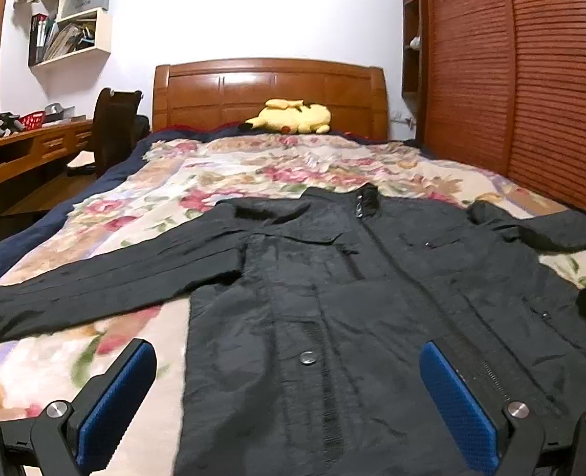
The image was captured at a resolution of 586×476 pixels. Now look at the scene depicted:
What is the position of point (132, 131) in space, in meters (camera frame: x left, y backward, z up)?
(0.741, -1.283, 0.507)

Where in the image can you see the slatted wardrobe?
(551, 65)

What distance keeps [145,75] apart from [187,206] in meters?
1.470

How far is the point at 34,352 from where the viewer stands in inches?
8.42

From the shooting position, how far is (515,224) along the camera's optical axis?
0.450 m

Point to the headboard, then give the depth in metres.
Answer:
(269, 85), 1.648 metres

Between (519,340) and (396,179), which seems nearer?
(519,340)

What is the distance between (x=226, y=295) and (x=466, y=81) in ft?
4.497

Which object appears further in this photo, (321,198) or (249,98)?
(249,98)

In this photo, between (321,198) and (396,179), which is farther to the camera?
(396,179)

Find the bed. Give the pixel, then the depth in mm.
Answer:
[39, 239], 455 mm

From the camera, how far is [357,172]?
0.958 m

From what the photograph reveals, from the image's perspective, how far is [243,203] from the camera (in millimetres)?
513

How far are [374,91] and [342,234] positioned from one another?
63.56 inches

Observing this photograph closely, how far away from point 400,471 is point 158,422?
16.1cm

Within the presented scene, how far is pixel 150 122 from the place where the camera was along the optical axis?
5.305 ft

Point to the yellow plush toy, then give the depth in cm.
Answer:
(290, 116), 152.1 cm

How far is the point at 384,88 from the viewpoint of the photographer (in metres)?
1.761

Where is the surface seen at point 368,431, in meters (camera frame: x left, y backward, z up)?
(-0.049, -0.172, -0.123)

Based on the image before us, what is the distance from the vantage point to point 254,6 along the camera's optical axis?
1513mm

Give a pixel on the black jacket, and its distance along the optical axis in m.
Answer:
[346,321], 0.286 m

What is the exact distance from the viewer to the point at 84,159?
1244 millimetres
